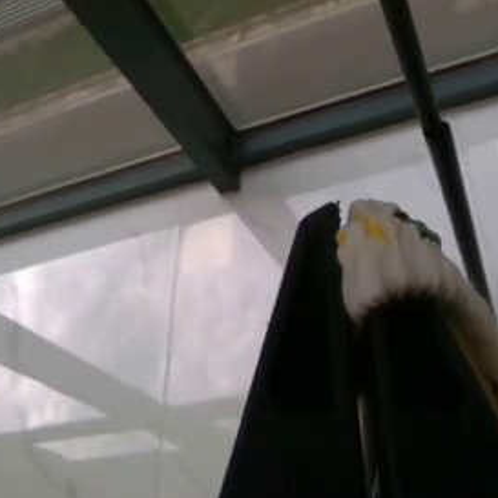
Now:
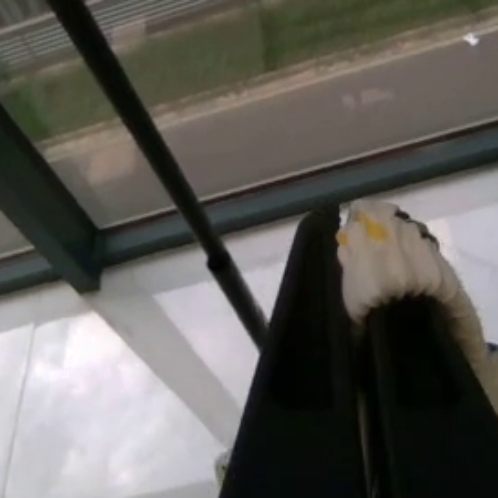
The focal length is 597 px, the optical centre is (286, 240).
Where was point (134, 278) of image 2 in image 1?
[271, 178]
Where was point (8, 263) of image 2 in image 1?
[151, 167]
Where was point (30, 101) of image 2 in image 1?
out of view
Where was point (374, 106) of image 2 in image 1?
out of view
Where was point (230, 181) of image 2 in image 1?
[368, 79]
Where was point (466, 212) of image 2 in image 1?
out of view
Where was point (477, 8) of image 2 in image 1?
out of view
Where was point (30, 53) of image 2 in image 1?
out of view
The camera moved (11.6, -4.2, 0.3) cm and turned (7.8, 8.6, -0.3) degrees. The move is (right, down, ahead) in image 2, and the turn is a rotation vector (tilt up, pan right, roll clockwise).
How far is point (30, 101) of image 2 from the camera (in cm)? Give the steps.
In image 1: out of view, so can't triangulate
Estimated depth ~ 119.5 cm
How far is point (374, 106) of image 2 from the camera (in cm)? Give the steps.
In image 1: out of view, so can't triangulate
Estimated depth ~ 134.0 cm
